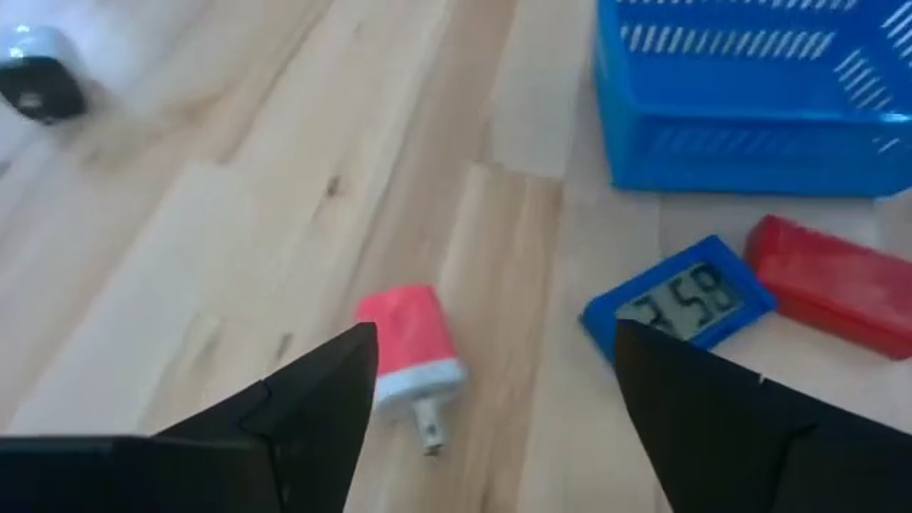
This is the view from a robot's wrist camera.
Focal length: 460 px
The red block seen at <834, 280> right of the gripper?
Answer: Yes.
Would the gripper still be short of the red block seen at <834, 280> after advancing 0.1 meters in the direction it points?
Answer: No.
